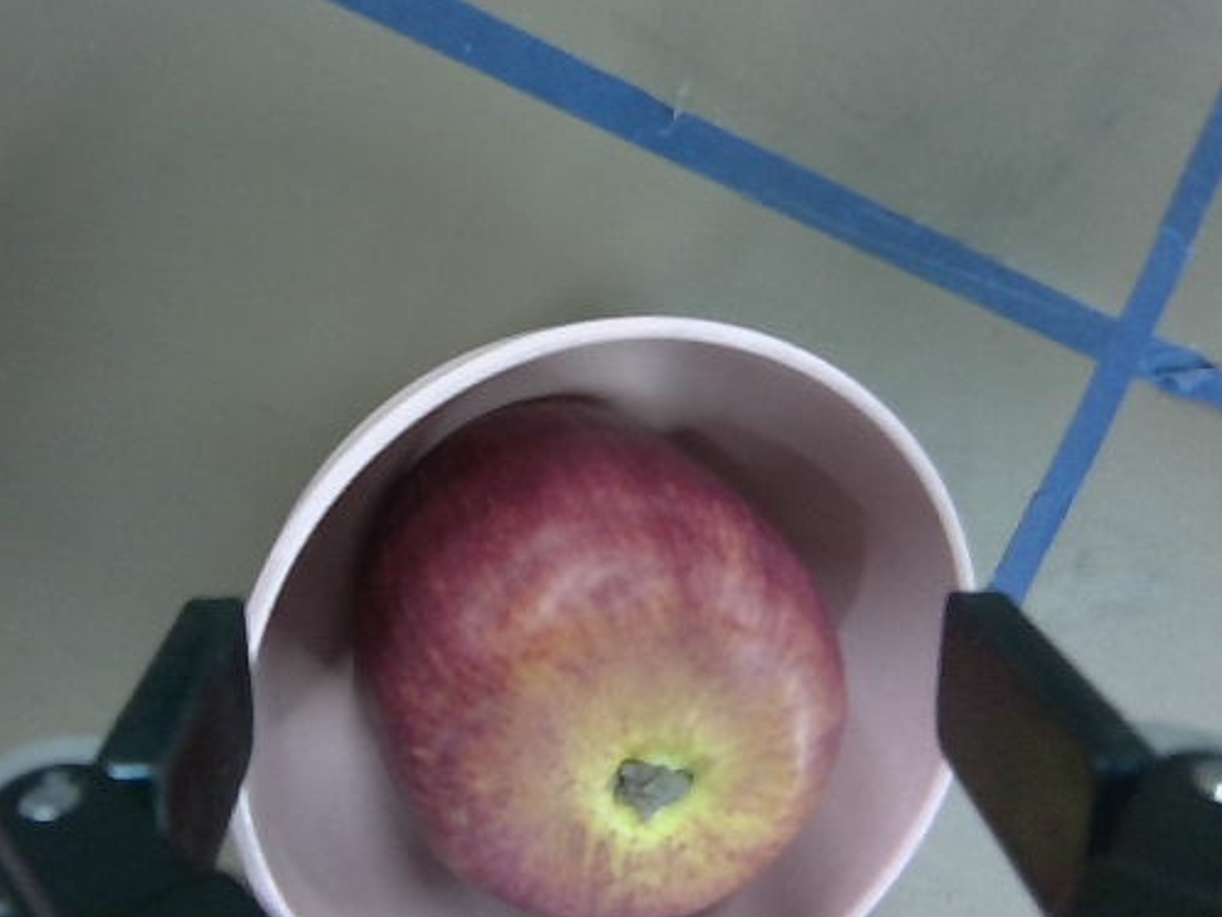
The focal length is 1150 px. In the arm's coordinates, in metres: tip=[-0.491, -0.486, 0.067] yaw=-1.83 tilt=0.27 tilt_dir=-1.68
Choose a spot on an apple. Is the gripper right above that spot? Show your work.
Apple: at (598, 662)
Where the gripper would land: (584, 629)
Error right in the picture ≈ 0.001 m
Error up in the picture ≈ -0.005 m
Picture right, in the arm's axes = (cos(yaw), sin(yaw)) = (cos(-1.83), sin(-1.83)) = (-0.256, -0.967)
Picture up, in the arm's axes = (-sin(yaw), cos(yaw)) = (0.967, -0.256)
Move = error right · picture right + error up · picture up = 0.001 · (-0.256, -0.967) + (-0.005) · (0.967, -0.256) = (-0.005, 0.000) m
Target = tip + move = (-0.491, -0.486) + (-0.005, 0.000) = (-0.496, -0.486) m
Length of the move = √((-0.005)² + 0.000²) = 0.005 m
Lined up (within 0.02 m)? 0.005 < 0.02, so yes
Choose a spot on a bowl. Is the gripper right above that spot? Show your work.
Bowl: at (335, 864)
Where the gripper would land: (584, 629)
Error right in the picture ≈ -0.034 m
Error up in the picture ≈ -0.047 m
Picture right, in the arm's axes = (cos(yaw), sin(yaw)) = (cos(-1.83), sin(-1.83)) = (-0.256, -0.967)
Picture up, in the arm's axes = (-sin(yaw), cos(yaw)) = (0.967, -0.256)
Move = error right · picture right + error up · picture up = -0.034 · (-0.256, -0.967) + (-0.047) · (0.967, -0.256) = (-0.037, 0.045) m
Target = tip + move = (-0.491, -0.486) + (-0.037, 0.045) = (-0.528, -0.441) m
Length of the move = √((-0.037)² + 0.045²) = 0.058 m
Lined up (within 0.02 m)? 0.058 ≥ 0.02, so no
